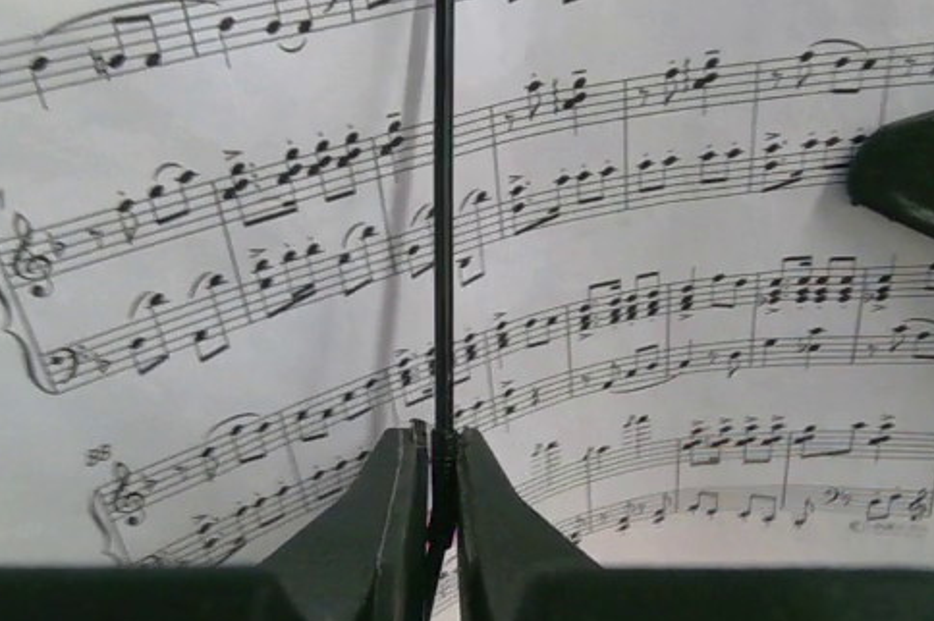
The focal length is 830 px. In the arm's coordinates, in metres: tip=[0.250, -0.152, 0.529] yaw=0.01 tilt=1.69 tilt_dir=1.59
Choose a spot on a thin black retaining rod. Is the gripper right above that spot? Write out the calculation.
Thin black retaining rod: pixel (444, 147)
Going straight down, the gripper lands at: (439, 435)
Gap right in the image ≈ -0.002 m
Gap up in the image ≈ 0.024 m
Image right, in the arm's axes = (cos(yaw), sin(yaw)) = (cos(0.01), sin(0.01)) = (1.000, 0.010)
Image up, in the arm's axes = (-sin(yaw), cos(yaw)) = (-0.010, 1.000)
Move = gap right * image right + gap up * image up = -0.002 * (1.000, 0.010) + 0.024 * (-0.010, 1.000) = (-0.002, 0.024) m
Target = tip + move = (0.250, -0.152) + (-0.002, 0.024) = (0.248, -0.128) m
Distance to move = sqrt((-0.002)^2 + 0.024^2) = 0.024 m
Lined up (within 0.02 m)? 0.024 >= 0.02, so no
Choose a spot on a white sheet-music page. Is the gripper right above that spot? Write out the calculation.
White sheet-music page: pixel (713, 247)
Going straight down, the gripper lands at: (439, 435)
Gap right in the image ≈ 0.053 m
Gap up in the image ≈ 0.037 m
Image right, in the arm's axes = (cos(yaw), sin(yaw)) = (cos(0.01), sin(0.01)) = (1.000, 0.010)
Image up, in the arm's axes = (-sin(yaw), cos(yaw)) = (-0.010, 1.000)
Move = gap right * image right + gap up * image up = 0.053 * (1.000, 0.010) + 0.037 * (-0.010, 1.000) = (0.053, 0.038) m
Target = tip + move = (0.250, -0.152) + (0.053, 0.038) = (0.303, -0.114) m
Distance to move = sqrt(0.053^2 + 0.038^2) = 0.065 m
Lined up (within 0.02 m)? 0.065 >= 0.02, so no
